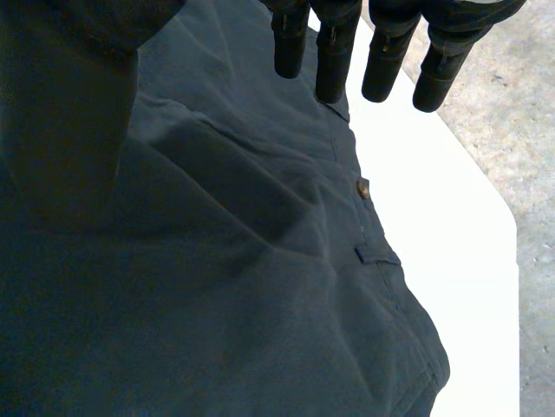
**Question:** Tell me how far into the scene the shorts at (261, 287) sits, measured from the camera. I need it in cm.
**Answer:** 14.3 cm

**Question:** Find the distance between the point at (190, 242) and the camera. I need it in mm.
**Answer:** 134 mm

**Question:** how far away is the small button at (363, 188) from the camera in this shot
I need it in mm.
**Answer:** 316 mm

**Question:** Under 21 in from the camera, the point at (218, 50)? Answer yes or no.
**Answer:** Yes

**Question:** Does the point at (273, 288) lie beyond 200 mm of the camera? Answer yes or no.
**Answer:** No

